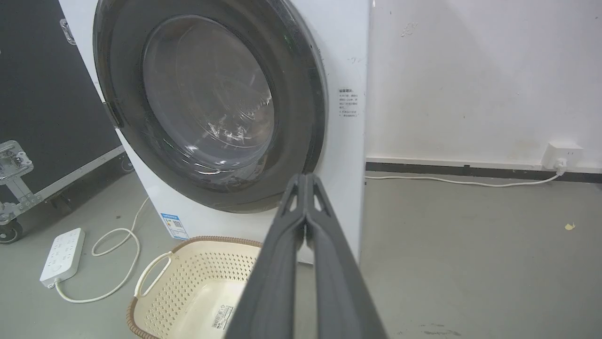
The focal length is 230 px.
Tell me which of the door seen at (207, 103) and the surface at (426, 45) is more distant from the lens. That's the surface at (426, 45).
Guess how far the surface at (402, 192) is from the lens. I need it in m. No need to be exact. About 0.90 meters from the camera.
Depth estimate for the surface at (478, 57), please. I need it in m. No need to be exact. 0.72 meters or so.
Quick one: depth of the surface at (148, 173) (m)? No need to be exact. I'd say 0.62 meters.
